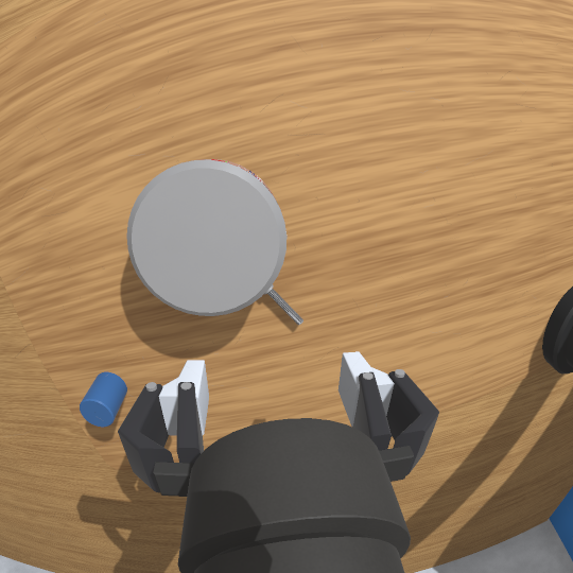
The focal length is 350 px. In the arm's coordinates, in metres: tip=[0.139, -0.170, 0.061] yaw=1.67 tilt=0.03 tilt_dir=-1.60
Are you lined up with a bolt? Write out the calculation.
Bolt: at (284, 306)
Going straight down, the gripper lands at: (269, 316)
Gap right in the picture ~ 0.010 m
Gap up in the picture ~ 0.009 m
Picture right, in the arm's axes = (cos(yaw), sin(yaw)) = (cos(1.67), sin(1.67)) = (-0.099, 0.995)
Picture up, in the arm's axes = (-sin(yaw), cos(yaw)) = (-0.995, -0.099)
Move = gap right * picture right + gap up * picture up = 0.010 * (-0.099, 0.995) + 0.009 * (-0.995, -0.099) = (-0.010, 0.009) m
Goal = tip + move = (0.139, -0.170) + (-0.010, 0.009) = (0.129, -0.161) m
Length of the move = sqrt((-0.010)**2 + 0.009**2) = 0.013 m
Lined up (within 0.02 m)? 0.013 < 0.02, so yes
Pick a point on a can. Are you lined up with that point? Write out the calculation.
Can: at (207, 237)
Going straight down, the gripper lands at: (269, 316)
Gap right in the picture ~ -0.031 m
Gap up in the picture ~ 0.062 m
Picture right, in the arm's axes = (cos(yaw), sin(yaw)) = (cos(1.67), sin(1.67)) = (-0.099, 0.995)
Picture up, in the arm's axes = (-sin(yaw), cos(yaw)) = (-0.995, -0.099)
Move = gap right * picture right + gap up * picture up = -0.031 * (-0.099, 0.995) + 0.062 * (-0.995, -0.099) = (-0.059, -0.037) m
Goal = tip + move = (0.139, -0.170) + (-0.059, -0.037) = (0.080, -0.207) m
Length of the move = sqrt((-0.059)**2 + (-0.037)**2) = 0.070 m
Lined up (within 0.02 m)? 0.070 >= 0.02, so no
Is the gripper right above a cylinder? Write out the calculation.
Cylinder: at (103, 399)
Going straight down, the gripper lands at: (269, 316)
Gap right in the picture ~ -0.116 m
Gap up in the picture ~ -0.047 m
Picture right, in the arm's axes = (cos(yaw), sin(yaw)) = (cos(1.67), sin(1.67)) = (-0.099, 0.995)
Picture up, in the arm's axes = (-sin(yaw), cos(yaw)) = (-0.995, -0.099)
Move = gap right * picture right + gap up * picture up = -0.116 * (-0.099, 0.995) + (-0.047) * (-0.995, -0.099) = (0.058, -0.111) m
Goal = tip + move = (0.139, -0.170) + (0.058, -0.111) = (0.197, -0.281) m
Length of the move = sqrt(0.058**2 + (-0.111)**2) = 0.125 m
Lined up (within 0.02 m)? 0.125 >= 0.02, so no
